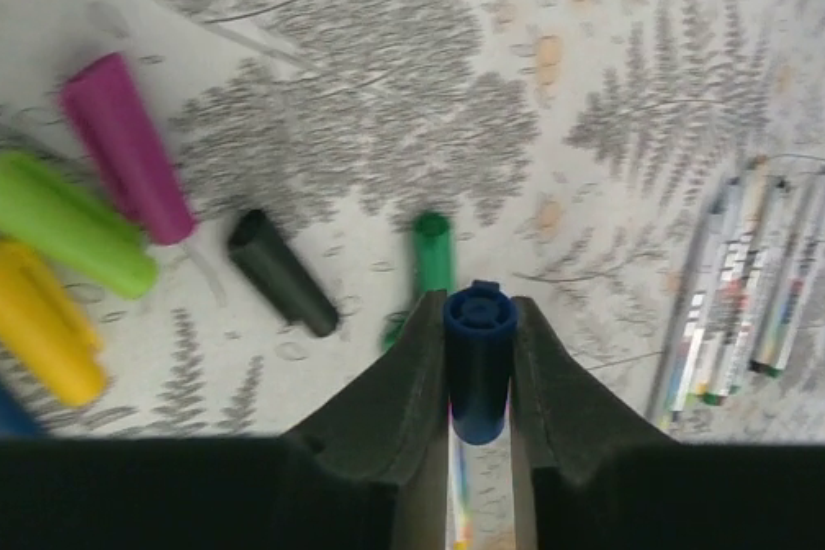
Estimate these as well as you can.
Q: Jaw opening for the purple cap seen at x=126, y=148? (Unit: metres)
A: 0.014
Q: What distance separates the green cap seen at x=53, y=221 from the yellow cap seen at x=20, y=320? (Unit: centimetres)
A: 2.1
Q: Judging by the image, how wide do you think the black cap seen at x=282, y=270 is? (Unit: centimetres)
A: 1.3
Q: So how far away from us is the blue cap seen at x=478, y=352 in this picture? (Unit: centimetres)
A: 12.1
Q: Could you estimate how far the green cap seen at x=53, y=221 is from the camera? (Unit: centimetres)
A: 13.6
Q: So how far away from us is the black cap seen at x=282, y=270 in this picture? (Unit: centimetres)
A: 17.4
